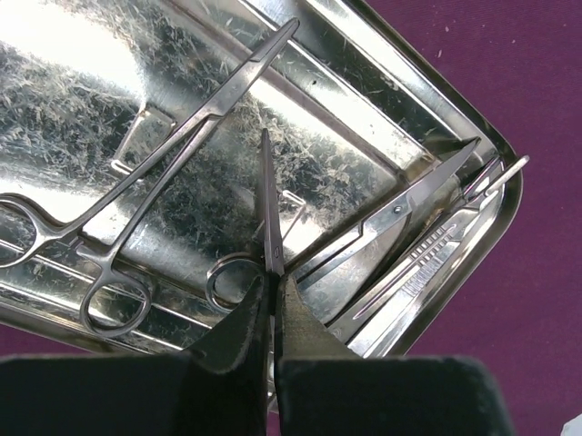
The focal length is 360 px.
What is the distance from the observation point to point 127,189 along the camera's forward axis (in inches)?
5.18

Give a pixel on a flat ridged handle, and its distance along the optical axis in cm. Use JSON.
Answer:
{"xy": [436, 264], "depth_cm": 17.2}

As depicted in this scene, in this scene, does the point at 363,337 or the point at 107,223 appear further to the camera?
the point at 363,337

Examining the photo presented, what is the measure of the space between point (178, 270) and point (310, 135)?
7.7 centimetres

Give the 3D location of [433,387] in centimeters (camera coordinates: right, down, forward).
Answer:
(1.2, 1.5, 3.2)

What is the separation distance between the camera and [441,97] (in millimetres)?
146

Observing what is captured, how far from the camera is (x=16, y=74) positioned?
0.113m

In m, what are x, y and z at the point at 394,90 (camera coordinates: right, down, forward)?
(0.039, -0.052, 0.141)

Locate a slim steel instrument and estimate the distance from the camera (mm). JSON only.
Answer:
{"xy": [267, 200], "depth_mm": 143}

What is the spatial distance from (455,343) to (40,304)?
20.4cm

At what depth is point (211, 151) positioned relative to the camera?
0.134 meters

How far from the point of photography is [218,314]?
0.517ft

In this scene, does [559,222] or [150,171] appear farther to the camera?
[559,222]

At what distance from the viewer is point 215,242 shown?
14.7cm

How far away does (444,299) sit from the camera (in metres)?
0.183

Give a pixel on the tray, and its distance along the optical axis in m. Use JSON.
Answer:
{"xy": [436, 100], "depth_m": 0.146}

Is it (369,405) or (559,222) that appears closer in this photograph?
(369,405)

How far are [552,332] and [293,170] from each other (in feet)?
0.642

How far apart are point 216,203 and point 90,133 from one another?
0.050m

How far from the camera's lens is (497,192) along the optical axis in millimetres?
165
